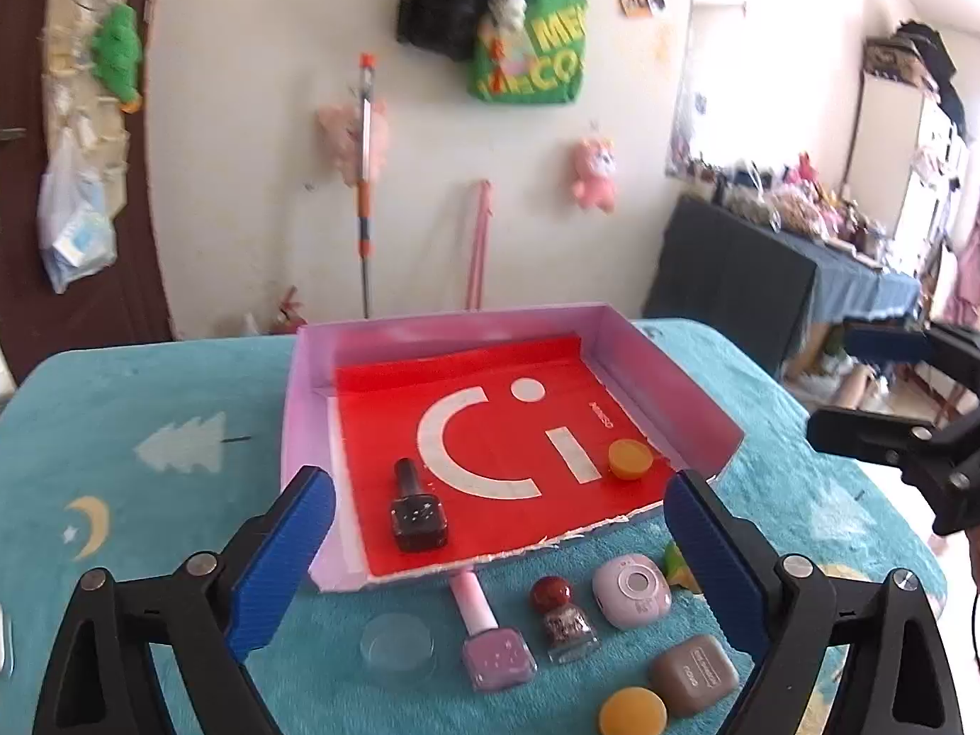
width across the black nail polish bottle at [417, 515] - 0.032 m
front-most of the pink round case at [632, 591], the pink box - the pink round case
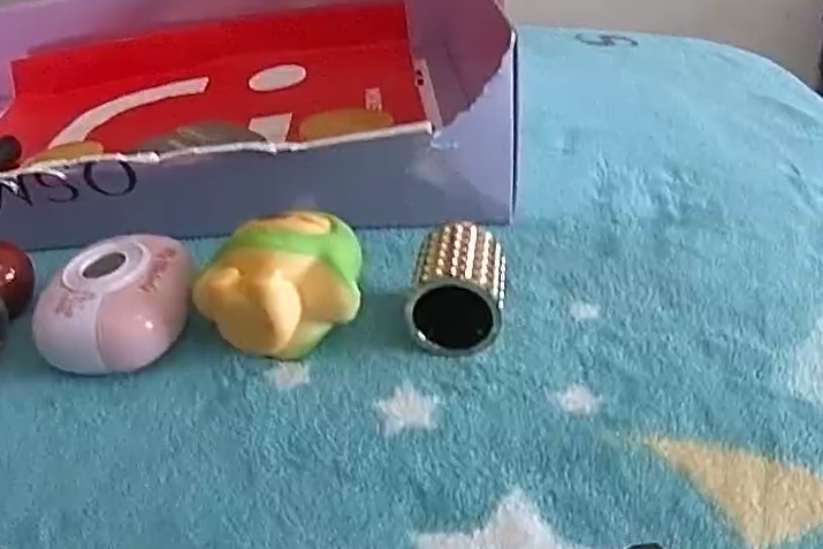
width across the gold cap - 0.023 m
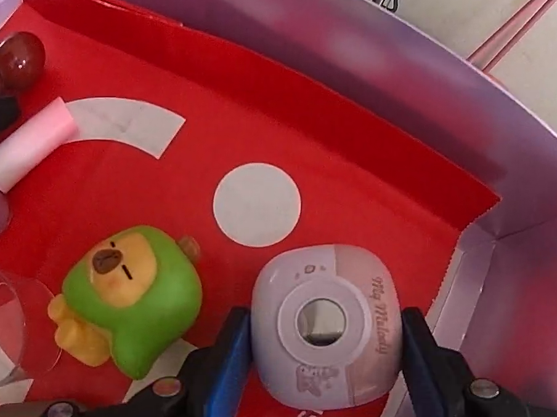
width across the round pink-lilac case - 0.042 m
